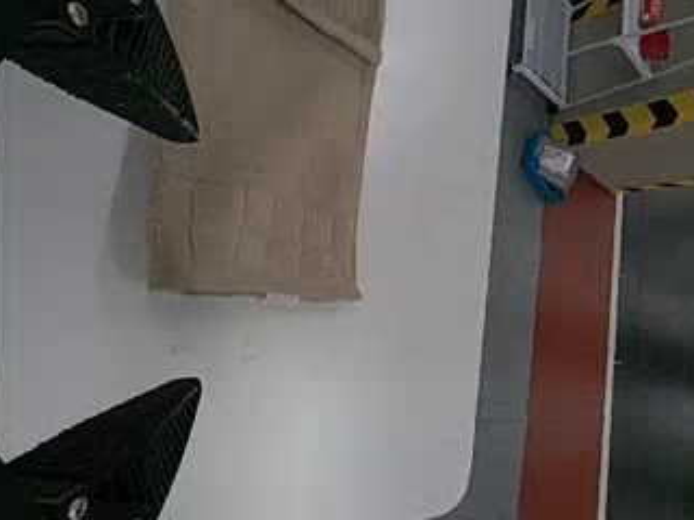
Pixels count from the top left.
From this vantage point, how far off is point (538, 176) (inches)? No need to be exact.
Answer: Seen from the camera, point (538, 176) lies at a depth of 79in.
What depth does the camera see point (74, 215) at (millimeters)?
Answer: The camera sees point (74, 215) at a depth of 274mm.
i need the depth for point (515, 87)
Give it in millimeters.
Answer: The estimated depth of point (515, 87) from the camera is 2025mm.
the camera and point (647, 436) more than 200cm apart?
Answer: Yes.
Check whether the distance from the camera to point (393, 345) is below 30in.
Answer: Yes.
